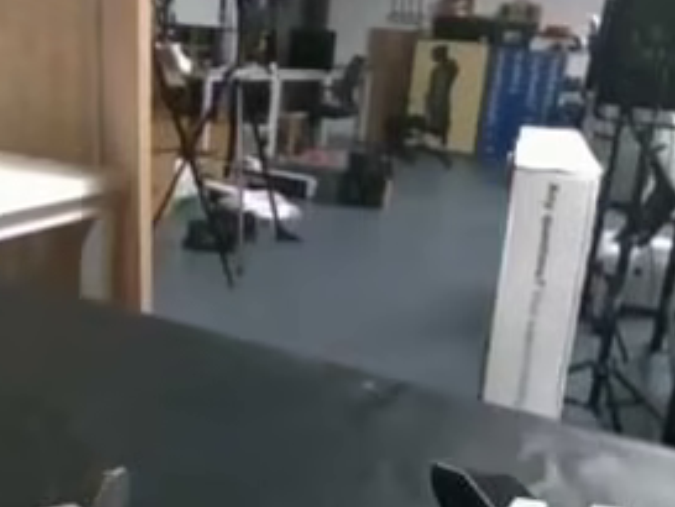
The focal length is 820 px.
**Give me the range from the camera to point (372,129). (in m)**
6.962 m

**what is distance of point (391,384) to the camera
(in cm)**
60.8 cm

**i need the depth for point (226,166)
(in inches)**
199.0 in

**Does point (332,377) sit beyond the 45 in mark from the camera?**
no

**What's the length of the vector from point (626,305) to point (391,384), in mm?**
3280 mm

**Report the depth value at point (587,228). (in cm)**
117.3 cm

